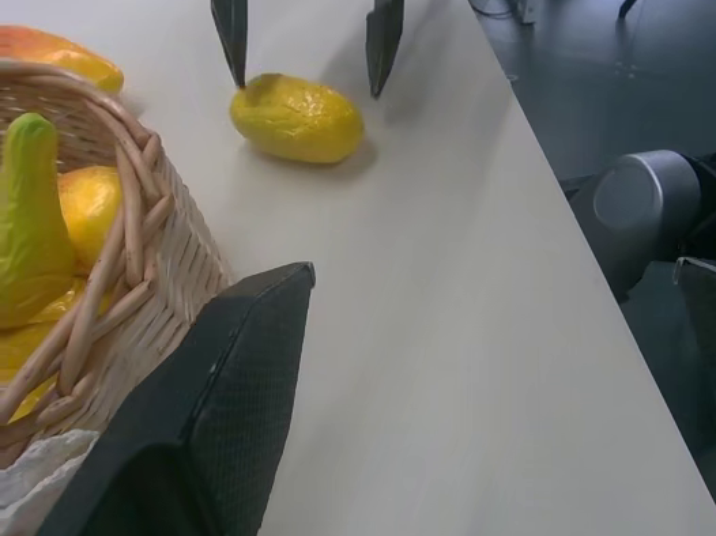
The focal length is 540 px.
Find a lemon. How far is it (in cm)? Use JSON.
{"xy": [294, 119], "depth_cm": 29.2}
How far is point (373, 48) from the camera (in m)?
0.308
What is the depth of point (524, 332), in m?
0.250
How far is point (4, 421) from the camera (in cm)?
11.6
